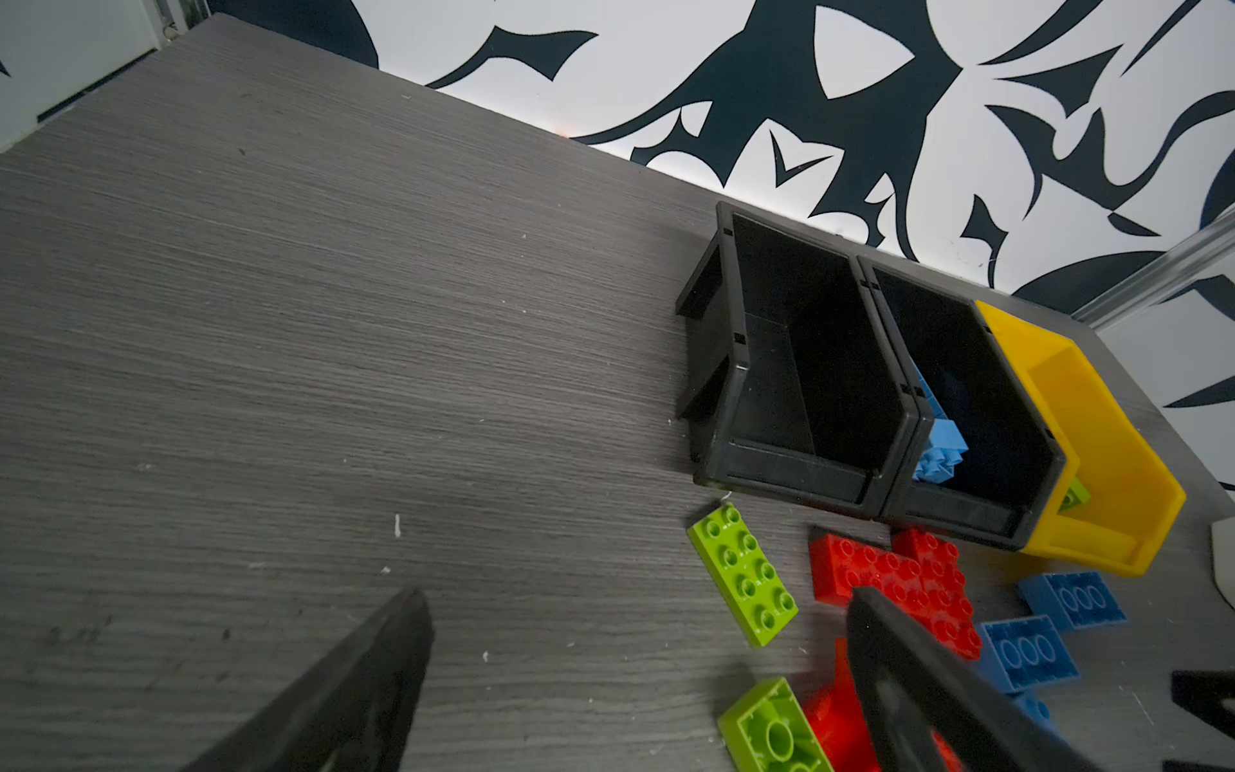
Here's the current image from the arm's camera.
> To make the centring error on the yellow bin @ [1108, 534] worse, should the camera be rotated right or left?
left
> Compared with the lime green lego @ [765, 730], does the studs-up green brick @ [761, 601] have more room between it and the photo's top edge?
no
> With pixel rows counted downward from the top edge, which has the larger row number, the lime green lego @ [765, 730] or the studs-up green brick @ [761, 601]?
the lime green lego
